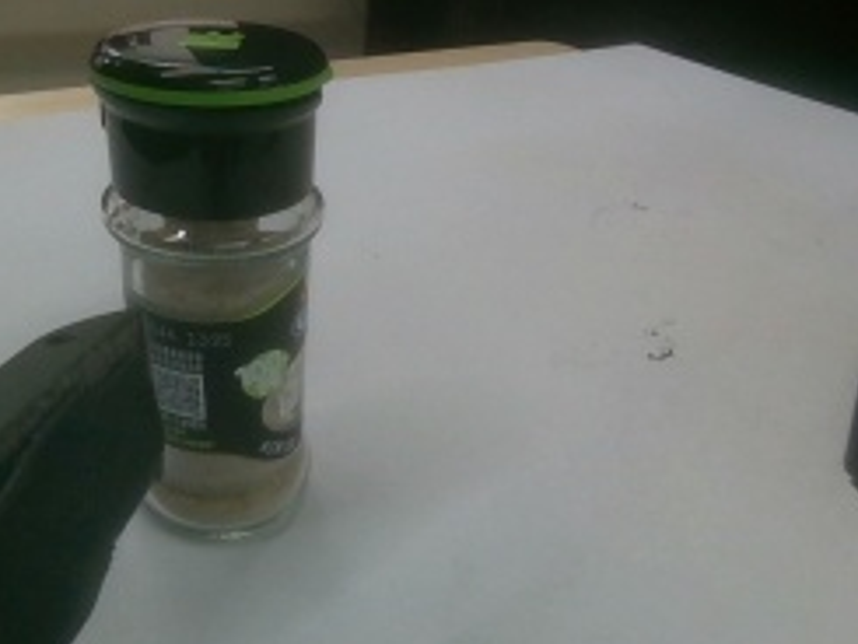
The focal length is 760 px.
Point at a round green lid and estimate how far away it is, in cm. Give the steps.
Location: (208, 64)
Edges: (92, 64), (327, 64)
Size in the image = 327 - 92 = 235 px
Real size ≈ 3.9 cm
Depth = focal length * real size / size in the image = 760 * 3.9 / 235 = 12.6 cm
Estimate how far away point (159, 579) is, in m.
0.17
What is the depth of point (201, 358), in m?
0.15
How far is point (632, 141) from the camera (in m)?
0.47
